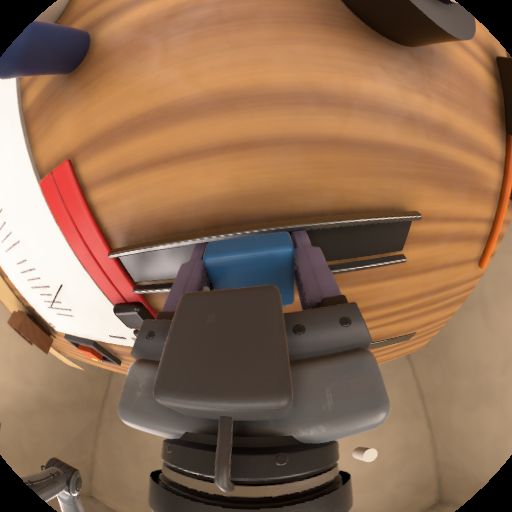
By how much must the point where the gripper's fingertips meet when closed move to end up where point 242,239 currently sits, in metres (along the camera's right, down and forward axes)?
(-0.006, -0.005, -0.027)

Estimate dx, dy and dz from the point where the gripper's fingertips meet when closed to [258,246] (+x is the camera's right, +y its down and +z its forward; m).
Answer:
(0.005, 0.000, -0.036)

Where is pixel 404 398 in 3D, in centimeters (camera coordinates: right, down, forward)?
(181.0, 173.7, 142.7)

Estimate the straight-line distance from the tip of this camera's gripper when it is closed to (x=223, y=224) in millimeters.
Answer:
32

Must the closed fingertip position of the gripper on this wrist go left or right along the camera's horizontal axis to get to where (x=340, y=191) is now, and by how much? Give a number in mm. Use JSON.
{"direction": "right", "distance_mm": 73}

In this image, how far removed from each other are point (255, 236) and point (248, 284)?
0.111 ft

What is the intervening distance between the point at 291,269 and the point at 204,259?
2.26 inches

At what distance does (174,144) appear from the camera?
4.62 inches

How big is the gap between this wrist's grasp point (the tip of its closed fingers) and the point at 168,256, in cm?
7.8

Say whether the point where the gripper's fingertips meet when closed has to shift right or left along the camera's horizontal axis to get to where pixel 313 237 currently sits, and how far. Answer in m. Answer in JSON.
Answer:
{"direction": "right", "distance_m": 0.051}

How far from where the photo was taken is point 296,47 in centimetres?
7.4

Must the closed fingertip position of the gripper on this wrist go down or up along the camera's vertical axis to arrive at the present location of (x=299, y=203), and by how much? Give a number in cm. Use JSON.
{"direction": "up", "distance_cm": 3.6}

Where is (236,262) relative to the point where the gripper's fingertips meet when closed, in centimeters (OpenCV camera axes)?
(-0.9, 1.0, -3.5)

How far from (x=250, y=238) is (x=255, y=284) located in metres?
0.03

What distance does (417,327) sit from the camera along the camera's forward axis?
0.33m

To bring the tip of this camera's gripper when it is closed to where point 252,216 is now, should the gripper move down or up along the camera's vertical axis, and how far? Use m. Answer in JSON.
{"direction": "up", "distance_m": 0.026}

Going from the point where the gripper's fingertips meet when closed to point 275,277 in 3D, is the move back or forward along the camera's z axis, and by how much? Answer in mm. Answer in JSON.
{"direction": "back", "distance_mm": 26}

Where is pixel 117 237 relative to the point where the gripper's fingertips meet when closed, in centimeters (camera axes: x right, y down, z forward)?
(-13.9, -1.3, 0.7)

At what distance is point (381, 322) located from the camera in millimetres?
287

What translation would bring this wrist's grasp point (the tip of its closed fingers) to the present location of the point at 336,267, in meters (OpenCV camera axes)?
(0.078, 0.017, 0.012)
